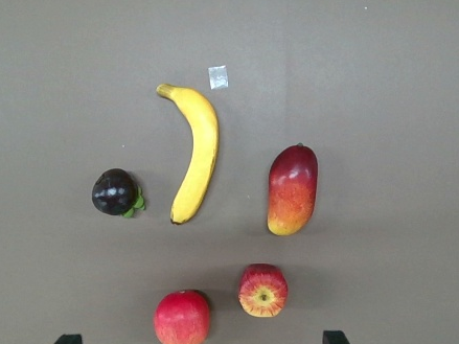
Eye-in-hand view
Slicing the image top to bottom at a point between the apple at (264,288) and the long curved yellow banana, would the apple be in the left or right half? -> Right
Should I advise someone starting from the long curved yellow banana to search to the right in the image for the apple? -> Yes
